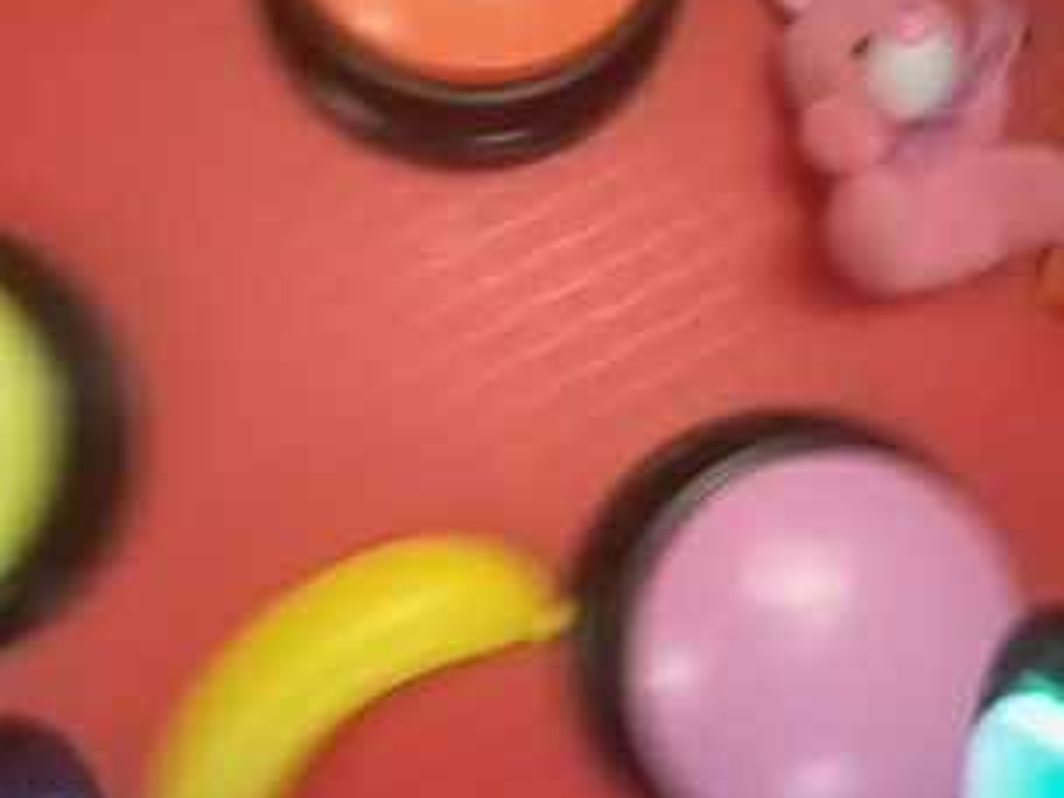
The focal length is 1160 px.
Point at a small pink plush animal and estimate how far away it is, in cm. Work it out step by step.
Position in the image: (901, 99)
Endpoints: (783, 73), (1014, 4)
Size in pixels = √((1014 - 783)² + (73 - 4)²) = 241 px
True size ≈ 4.6 cm
Distance from the camera = focal length × true size / size in pixels = 1160 × 4.6 / 241 = 22.1 cm
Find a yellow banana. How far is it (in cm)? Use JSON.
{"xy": [411, 607], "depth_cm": 21.3}
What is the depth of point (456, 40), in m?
0.208
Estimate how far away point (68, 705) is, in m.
0.222
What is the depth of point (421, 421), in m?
0.234
